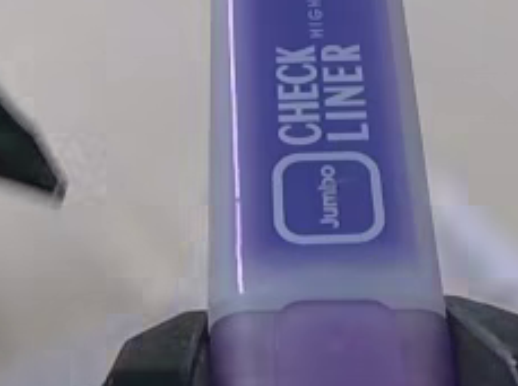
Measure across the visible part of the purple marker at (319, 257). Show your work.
True size ≈ 2.4 cm
Opposite edges: (211, 258), (437, 257)
Size in pixels = √((437 - 211)² + (258 - 257)²) = 226 px
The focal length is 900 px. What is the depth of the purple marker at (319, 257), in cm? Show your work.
Distance = focal length · true size / size in pixels = 900 · 2.4 / 226 = 9.6 cm
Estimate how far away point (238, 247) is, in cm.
9.5
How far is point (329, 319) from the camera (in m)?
0.089
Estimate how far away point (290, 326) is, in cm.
8.9
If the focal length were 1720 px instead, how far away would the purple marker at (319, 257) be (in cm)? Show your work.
Distance = focal length · true size / size in pixels = 1720 · 2.4 / 226 = 18.3 cm
